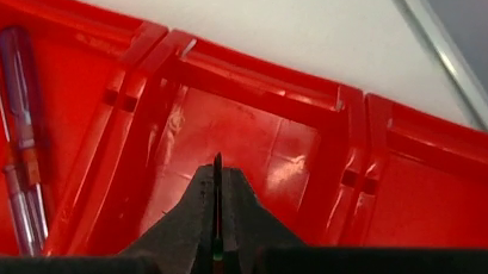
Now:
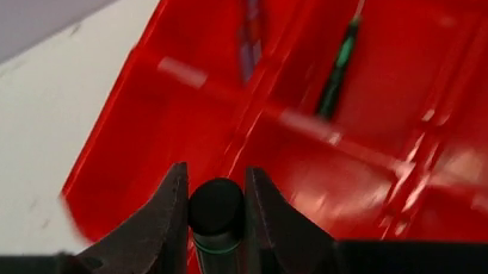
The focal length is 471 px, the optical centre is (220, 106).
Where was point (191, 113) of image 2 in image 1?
out of view
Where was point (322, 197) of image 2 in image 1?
out of view
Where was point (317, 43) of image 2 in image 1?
[129, 200]
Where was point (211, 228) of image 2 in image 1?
moved
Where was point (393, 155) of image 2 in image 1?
out of view
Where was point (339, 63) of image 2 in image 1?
hidden
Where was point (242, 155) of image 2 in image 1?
out of view
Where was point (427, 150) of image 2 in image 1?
out of view
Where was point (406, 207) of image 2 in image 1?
out of view
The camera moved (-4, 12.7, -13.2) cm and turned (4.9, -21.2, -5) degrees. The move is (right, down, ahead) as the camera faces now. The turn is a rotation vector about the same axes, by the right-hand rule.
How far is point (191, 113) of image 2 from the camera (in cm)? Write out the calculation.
Match in image 1: out of view, so can't triangulate
Depth by eye ≈ 44.5 cm
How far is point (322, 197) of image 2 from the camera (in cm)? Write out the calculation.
Match in image 1: out of view, so can't triangulate
Depth by eye ≈ 38.4 cm
